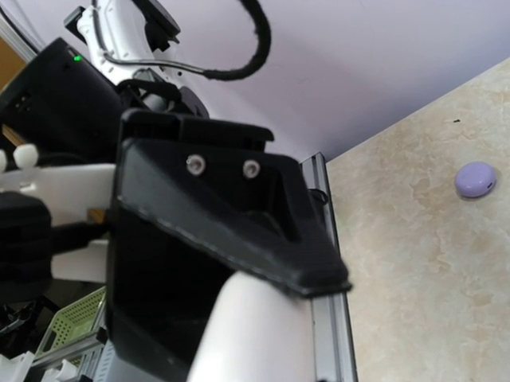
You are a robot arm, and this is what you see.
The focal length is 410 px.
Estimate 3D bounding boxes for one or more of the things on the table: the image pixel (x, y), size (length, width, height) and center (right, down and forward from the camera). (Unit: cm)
1. purple earbud case: [476, 179], [4.6, 4.0, 2.1], [26.3, -1.0, 44.9] cm

